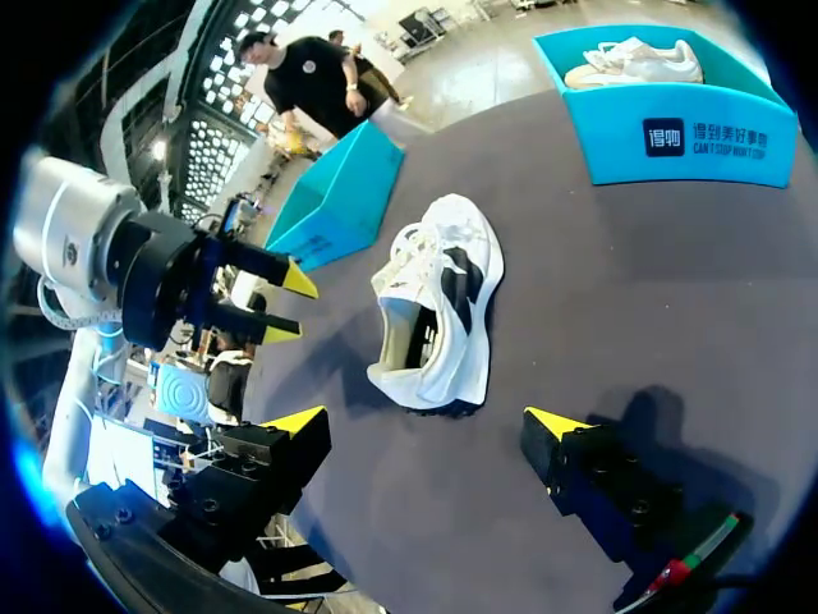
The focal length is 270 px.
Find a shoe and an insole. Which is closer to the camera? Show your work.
Shoe: pixel (441, 275), depth ≈ 26.2 cm
Insole: pixel (424, 333), depth ≈ 30.7 cm
Comparison: 26.2 < 30.7
Closer to the camera: shoe
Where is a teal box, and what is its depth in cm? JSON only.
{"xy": [330, 216], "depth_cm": 44.7}
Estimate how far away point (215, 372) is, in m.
1.250
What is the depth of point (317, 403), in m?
0.467
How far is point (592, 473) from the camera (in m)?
0.053
